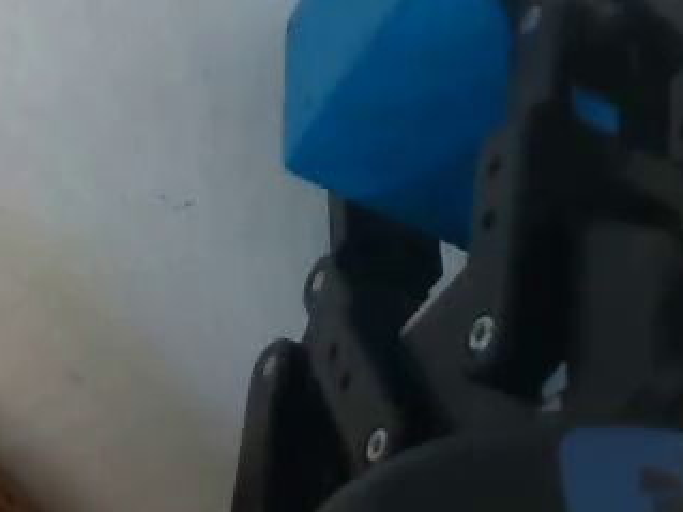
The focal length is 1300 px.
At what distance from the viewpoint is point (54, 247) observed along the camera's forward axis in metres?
0.324

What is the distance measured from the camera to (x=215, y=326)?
344 millimetres

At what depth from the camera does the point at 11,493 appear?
15.24 inches

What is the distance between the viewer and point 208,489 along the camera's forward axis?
39.4cm

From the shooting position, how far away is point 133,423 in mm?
372

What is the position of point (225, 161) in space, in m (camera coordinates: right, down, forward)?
(-0.027, -0.022, 0.305)

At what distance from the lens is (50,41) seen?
28.1 centimetres

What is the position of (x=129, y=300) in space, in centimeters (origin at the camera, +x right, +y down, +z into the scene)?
(-5.5, 1.2, 33.7)

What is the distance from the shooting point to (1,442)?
377 millimetres

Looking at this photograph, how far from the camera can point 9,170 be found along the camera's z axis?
30.7 cm

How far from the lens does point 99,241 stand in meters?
0.323
